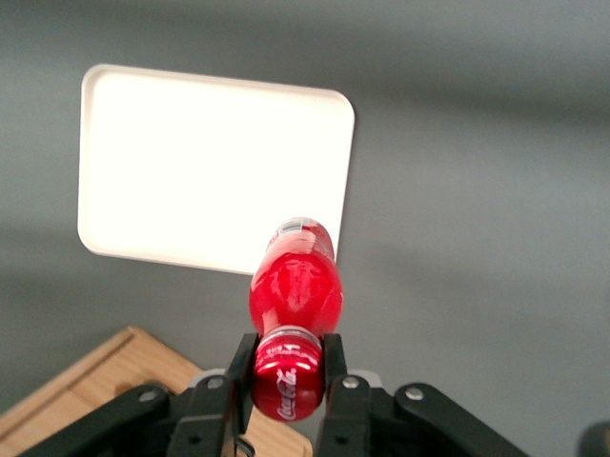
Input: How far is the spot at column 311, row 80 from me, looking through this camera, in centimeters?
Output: 50.1 cm.
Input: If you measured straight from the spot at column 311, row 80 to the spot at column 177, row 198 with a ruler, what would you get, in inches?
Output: 9.9 in.
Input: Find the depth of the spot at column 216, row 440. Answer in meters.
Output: 0.083 m.
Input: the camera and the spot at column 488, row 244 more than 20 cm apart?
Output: Yes.
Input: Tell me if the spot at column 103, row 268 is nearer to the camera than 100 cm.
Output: Yes.
